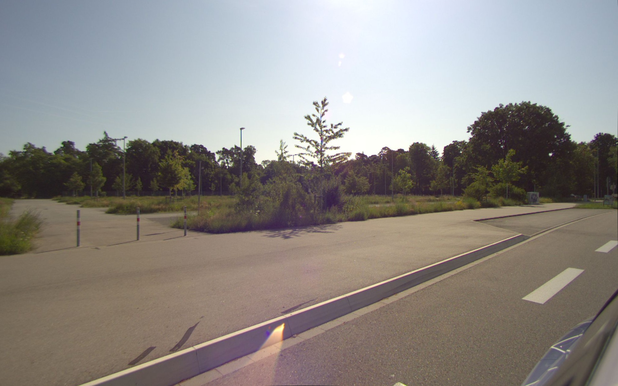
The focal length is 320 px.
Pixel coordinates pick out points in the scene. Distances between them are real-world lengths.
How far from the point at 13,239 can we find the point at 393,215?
1707 centimetres

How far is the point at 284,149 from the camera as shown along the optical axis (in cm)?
3848

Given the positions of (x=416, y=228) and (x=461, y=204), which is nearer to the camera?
(x=416, y=228)

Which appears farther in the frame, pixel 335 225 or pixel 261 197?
pixel 261 197

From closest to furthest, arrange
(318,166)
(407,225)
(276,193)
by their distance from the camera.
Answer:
1. (407,225)
2. (276,193)
3. (318,166)

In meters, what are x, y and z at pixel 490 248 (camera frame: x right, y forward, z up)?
(4.51, 7.76, -1.38)

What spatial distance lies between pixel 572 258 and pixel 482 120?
243ft

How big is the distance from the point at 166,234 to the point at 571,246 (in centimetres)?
1234

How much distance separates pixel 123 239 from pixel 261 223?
482 cm

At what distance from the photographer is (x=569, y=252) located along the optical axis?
7.87m

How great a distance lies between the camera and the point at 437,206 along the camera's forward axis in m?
23.6

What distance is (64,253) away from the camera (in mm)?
7411

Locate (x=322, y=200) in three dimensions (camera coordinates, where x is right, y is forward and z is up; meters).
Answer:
(0.93, 17.13, -0.60)

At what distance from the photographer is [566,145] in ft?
197

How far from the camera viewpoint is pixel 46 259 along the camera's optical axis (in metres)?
6.81

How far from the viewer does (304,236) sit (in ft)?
32.9

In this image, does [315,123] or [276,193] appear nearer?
[276,193]

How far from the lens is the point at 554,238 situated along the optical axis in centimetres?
1010

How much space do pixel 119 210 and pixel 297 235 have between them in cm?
2219

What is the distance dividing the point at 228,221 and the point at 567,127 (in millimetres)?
73105

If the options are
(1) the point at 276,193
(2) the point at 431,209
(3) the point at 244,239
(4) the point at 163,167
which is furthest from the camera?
(4) the point at 163,167

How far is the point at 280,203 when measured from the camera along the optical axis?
13.1 metres

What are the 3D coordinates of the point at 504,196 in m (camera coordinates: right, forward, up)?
(24.14, 38.72, -0.77)
